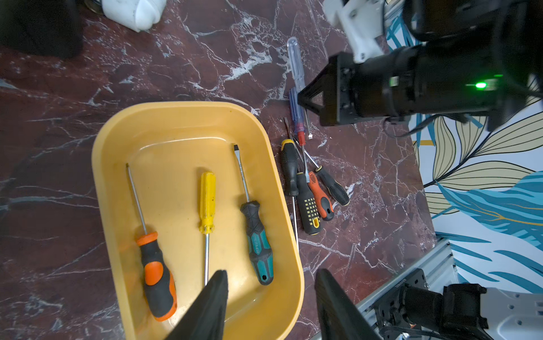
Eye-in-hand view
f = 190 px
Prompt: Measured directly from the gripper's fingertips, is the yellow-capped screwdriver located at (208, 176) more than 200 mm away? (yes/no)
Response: No

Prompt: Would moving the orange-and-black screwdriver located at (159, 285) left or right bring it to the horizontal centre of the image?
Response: Right

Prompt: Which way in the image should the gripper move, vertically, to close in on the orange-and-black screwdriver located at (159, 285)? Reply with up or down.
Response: Down

